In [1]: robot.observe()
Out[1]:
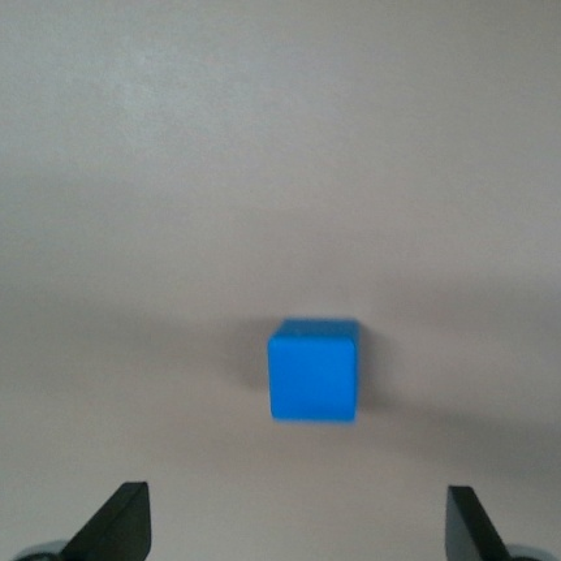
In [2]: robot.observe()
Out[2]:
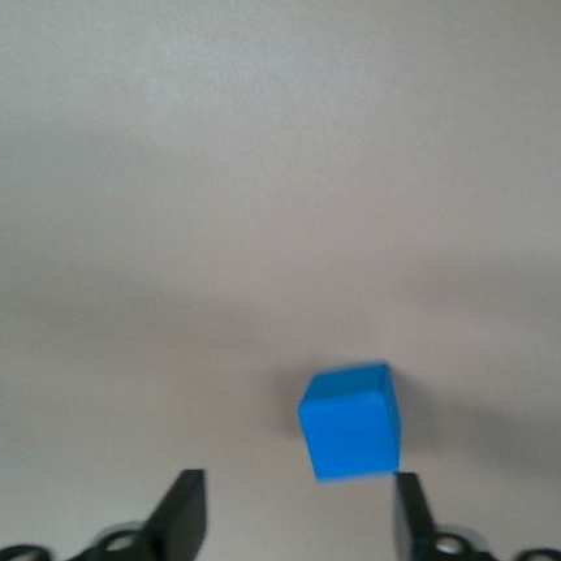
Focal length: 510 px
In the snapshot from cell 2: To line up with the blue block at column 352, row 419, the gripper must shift right.
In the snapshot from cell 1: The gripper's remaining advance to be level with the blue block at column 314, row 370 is 116 mm.
